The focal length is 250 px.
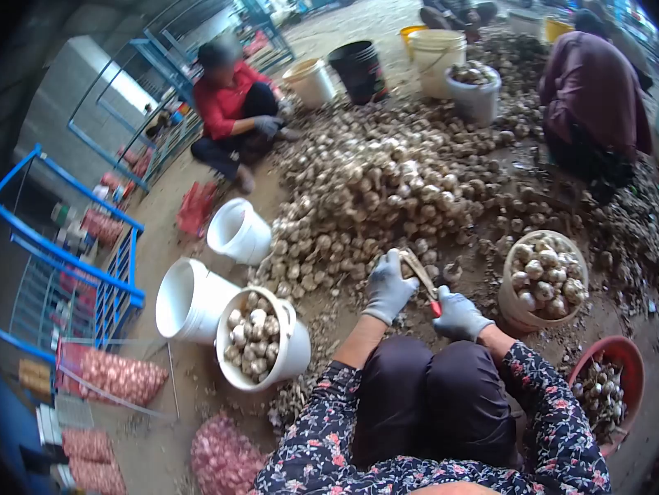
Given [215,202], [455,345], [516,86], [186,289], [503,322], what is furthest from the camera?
[215,202]

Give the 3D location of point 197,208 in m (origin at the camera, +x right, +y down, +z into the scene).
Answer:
(-1.003, -0.301, 1.726)

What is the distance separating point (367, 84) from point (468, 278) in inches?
46.06

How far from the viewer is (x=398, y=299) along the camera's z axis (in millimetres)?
431

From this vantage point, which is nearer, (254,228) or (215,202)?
(254,228)

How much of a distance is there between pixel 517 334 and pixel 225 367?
0.958 m

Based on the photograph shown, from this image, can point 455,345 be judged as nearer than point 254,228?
Yes

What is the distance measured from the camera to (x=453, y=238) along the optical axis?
81.0 cm

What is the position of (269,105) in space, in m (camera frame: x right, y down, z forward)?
(-0.351, -0.821, 1.274)

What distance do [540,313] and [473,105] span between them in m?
0.916

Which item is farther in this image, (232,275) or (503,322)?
(232,275)

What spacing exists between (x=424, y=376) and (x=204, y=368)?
3.834 ft

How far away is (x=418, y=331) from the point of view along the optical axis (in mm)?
757

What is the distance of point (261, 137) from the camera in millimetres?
1619

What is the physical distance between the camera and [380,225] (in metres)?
0.893

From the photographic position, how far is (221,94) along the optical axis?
3.792 feet

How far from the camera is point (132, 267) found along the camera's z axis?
1.815 metres

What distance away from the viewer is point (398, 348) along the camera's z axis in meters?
0.362

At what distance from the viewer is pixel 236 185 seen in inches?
62.11

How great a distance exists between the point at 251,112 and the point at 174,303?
3.688ft

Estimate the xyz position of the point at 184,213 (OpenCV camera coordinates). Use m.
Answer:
(-1.110, -0.265, 1.709)

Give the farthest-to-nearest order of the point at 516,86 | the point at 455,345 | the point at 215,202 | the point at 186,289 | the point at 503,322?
1. the point at 215,202
2. the point at 516,86
3. the point at 186,289
4. the point at 503,322
5. the point at 455,345

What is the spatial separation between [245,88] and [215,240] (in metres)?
0.906
